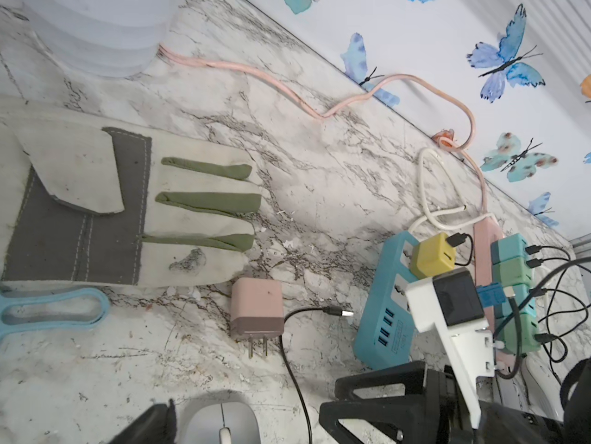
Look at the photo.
Measured from the camera, pixel 526,385 is 430 mm away.
From the viewpoint of this photo, pixel 299,370 is 282 mm away.
From the look of it, pixel 99,300 is 236 mm from the camera.
Relative to the camera, pixel 199,220 sits at a depth of 281 mm.
The Euclidean distance from pixel 199,220 to pixel 99,300 measures 92 mm.
With pixel 20,371 set to zero depth, pixel 92,80 sits at 100 mm.
Along the camera's viewing axis, pixel 328,304 is 324 mm out.
